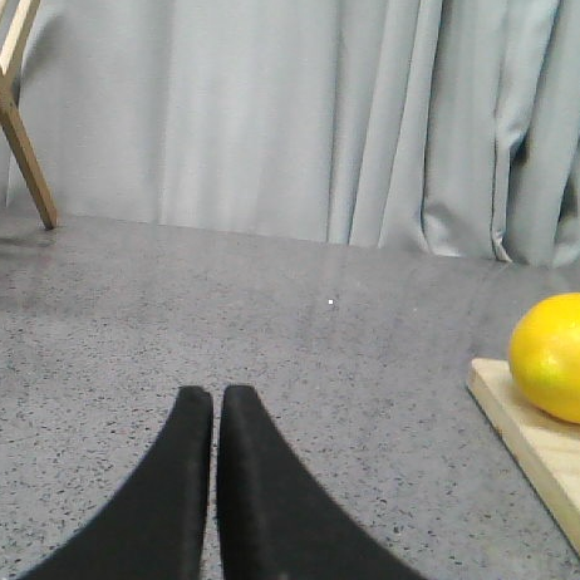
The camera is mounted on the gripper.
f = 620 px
Where's the lemon relative to the claw, left or right? Answer: Relative to the gripper, the lemon is on the right.
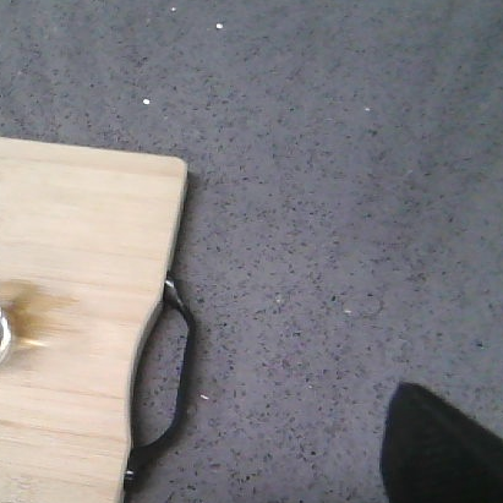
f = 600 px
Where's the black loop handle at [145, 453] relative to the claw, left or right? Answer: Relative to the gripper, the black loop handle at [145, 453] is on the left.
